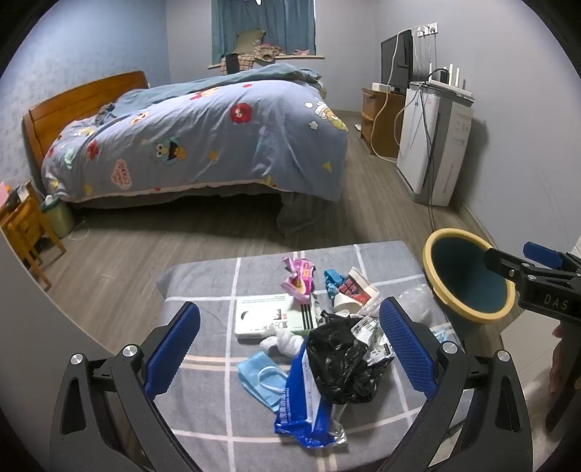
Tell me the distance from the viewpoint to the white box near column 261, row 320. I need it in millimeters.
Roughly 331 mm.
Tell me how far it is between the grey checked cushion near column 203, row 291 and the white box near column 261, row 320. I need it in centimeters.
13.8 cm or so.
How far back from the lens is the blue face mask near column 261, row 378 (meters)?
0.255 m, roughly.
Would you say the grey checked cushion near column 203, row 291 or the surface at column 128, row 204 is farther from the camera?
The surface at column 128, row 204, by depth.
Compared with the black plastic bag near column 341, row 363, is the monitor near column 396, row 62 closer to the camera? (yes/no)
No.
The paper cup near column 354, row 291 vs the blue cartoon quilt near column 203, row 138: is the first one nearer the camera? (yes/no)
Yes.
